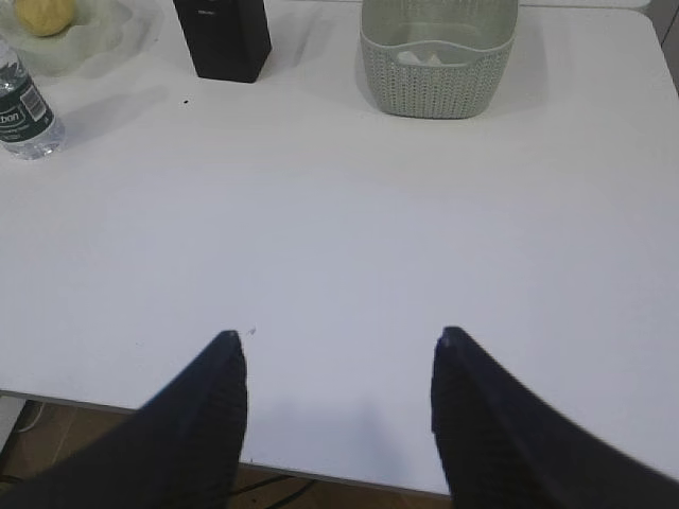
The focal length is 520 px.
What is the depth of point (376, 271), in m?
0.448
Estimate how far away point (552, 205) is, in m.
0.480
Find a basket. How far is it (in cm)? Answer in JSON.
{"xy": [435, 53], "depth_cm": 48.4}
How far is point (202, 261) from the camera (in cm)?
46.7
